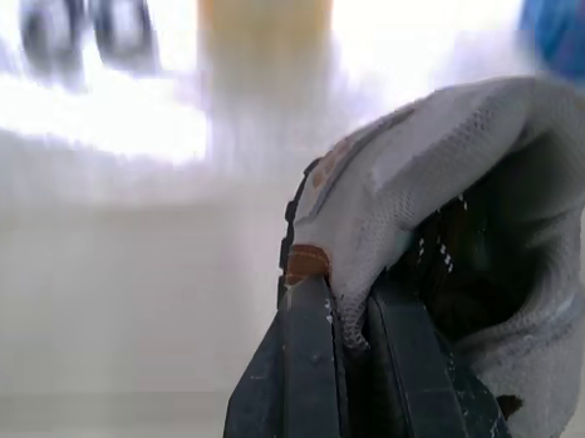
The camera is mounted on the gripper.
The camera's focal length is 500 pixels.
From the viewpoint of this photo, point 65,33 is 252 millimetres away.
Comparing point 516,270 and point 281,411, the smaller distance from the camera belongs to point 281,411.
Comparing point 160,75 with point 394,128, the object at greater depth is point 160,75.
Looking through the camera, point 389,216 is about 80 millimetres away.
